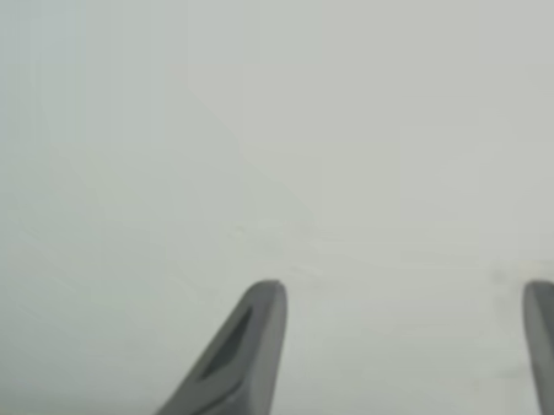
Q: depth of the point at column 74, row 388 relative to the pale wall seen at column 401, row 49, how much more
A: about 0.108 metres
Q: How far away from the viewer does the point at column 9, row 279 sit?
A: about 0.553 metres
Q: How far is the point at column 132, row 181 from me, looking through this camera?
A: about 0.521 metres
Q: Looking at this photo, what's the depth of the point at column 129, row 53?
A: about 0.495 metres
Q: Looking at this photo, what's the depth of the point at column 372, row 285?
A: about 0.524 metres
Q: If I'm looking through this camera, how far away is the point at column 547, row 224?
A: about 0.492 metres
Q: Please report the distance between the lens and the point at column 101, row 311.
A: about 0.554 metres
